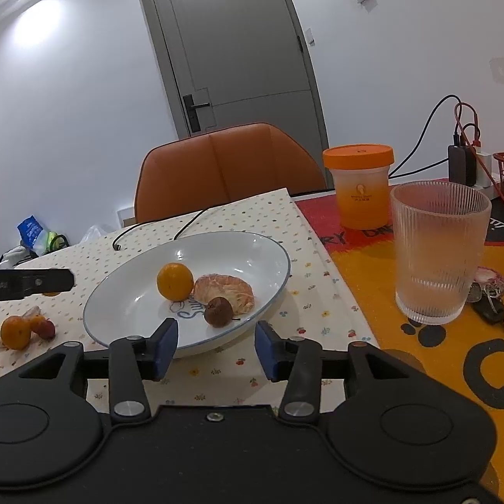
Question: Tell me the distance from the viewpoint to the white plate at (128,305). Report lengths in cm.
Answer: It's 31.0 cm away.

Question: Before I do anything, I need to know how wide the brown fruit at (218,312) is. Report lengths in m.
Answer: Somewhere near 0.025 m.

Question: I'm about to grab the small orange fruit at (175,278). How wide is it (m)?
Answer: roughly 0.038 m

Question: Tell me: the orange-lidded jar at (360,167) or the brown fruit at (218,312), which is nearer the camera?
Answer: Going with the brown fruit.

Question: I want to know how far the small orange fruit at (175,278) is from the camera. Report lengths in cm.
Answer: Close to 29.1 cm.

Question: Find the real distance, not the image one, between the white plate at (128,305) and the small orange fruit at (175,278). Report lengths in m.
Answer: Best guess: 0.068 m.

